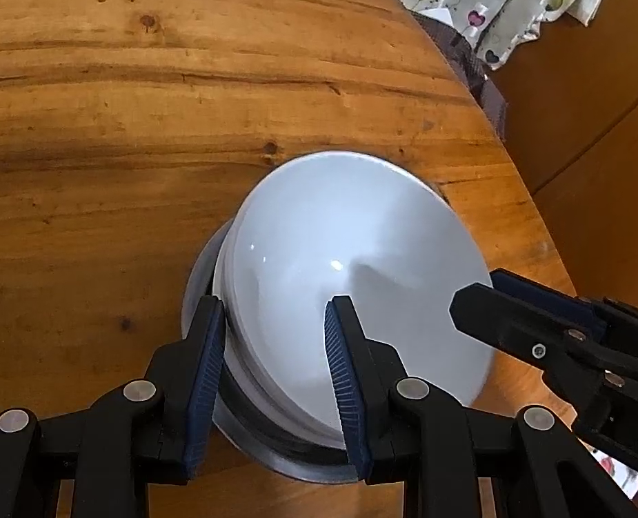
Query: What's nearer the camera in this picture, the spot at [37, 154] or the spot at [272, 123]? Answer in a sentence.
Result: Of the spot at [37, 154] and the spot at [272, 123], the one in front from the camera's view is the spot at [37, 154].
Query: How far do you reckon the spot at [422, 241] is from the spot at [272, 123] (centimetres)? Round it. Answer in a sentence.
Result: Going straight from the spot at [422, 241] to the spot at [272, 123] covers 14 cm.
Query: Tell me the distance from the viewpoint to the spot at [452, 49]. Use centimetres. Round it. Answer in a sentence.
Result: As far as I can tell, the spot at [452, 49] is 74 cm from the camera.
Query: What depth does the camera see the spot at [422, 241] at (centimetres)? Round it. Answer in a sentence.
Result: Measured from the camera, the spot at [422, 241] is 18 cm away.
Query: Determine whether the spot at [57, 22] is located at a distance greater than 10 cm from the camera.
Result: yes
